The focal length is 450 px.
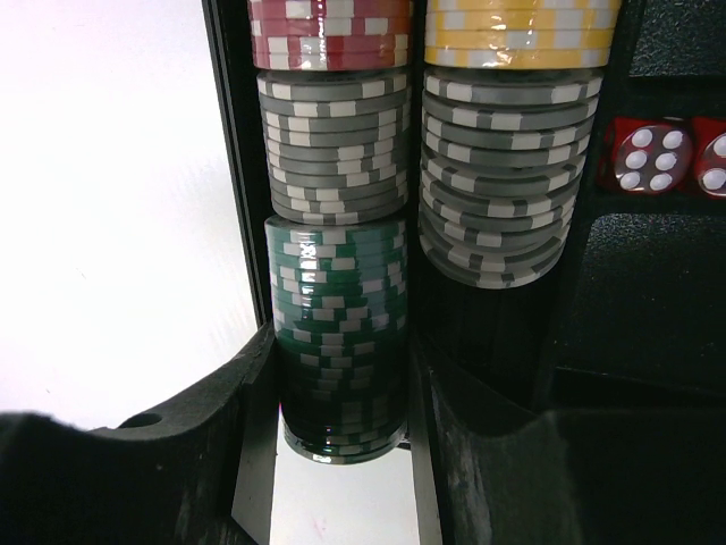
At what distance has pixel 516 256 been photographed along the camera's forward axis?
0.109 m

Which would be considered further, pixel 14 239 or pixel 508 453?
pixel 14 239

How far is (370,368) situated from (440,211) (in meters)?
0.047

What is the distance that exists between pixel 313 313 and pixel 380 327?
0.019m

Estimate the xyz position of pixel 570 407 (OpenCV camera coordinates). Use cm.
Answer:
(6.8, 4.4, 14.8)

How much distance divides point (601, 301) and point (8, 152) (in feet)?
0.832

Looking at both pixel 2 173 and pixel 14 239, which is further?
pixel 14 239

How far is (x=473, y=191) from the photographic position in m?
0.101

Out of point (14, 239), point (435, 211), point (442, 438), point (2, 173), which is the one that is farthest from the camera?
point (14, 239)

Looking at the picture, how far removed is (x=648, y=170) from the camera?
0.106 metres

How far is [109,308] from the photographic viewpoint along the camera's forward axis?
232mm

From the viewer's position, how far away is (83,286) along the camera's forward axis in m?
0.230

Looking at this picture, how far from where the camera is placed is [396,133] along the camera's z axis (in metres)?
0.110

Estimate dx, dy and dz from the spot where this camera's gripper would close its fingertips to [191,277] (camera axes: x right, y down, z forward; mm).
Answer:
(-74, -18, 55)

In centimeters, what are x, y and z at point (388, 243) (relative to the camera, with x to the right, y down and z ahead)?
(0.6, -0.8, 11.6)

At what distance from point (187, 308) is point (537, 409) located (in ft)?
0.526

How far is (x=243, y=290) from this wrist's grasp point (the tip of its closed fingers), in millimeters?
70

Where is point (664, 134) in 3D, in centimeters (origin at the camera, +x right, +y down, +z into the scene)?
(6.8, -3.2, 10.1)

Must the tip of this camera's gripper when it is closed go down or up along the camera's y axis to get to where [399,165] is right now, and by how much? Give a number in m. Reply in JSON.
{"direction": "up", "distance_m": 0.048}

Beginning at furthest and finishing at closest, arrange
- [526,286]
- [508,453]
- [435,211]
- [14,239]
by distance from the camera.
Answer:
[14,239]
[526,286]
[435,211]
[508,453]

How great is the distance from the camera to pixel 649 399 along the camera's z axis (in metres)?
0.150

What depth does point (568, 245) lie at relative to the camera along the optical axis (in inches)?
4.76

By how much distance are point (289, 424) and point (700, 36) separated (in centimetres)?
14.4

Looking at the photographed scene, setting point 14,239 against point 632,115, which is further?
point 14,239

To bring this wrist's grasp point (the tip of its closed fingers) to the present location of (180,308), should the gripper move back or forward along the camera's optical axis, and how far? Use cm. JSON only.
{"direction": "forward", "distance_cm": 6.7}

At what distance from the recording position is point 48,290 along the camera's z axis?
0.240 meters

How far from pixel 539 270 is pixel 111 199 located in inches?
7.08
